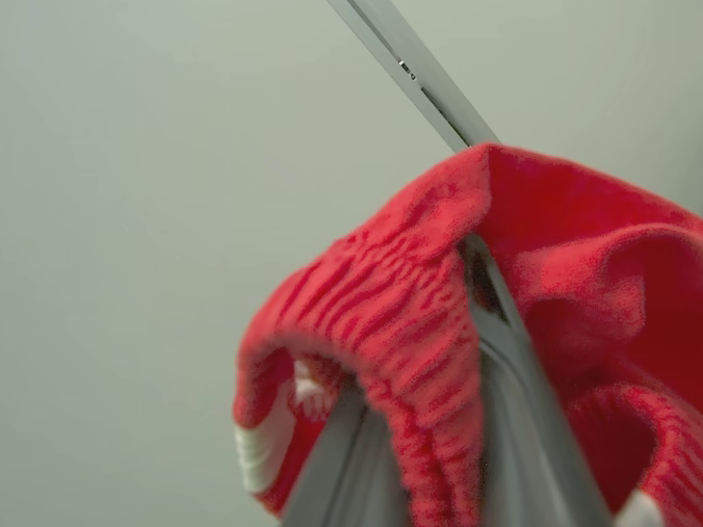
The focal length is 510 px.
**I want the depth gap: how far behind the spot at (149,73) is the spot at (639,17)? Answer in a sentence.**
It's 43.2 cm farther away.

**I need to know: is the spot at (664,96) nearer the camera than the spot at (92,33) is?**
no

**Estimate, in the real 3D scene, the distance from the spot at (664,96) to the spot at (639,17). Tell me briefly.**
roughly 18.2 cm

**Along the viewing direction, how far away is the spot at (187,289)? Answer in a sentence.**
The camera is 52.1 cm from the spot at (187,289).

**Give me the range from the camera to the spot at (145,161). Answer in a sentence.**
That's 51.6 cm.

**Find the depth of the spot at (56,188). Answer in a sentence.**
The depth is 47.9 cm.

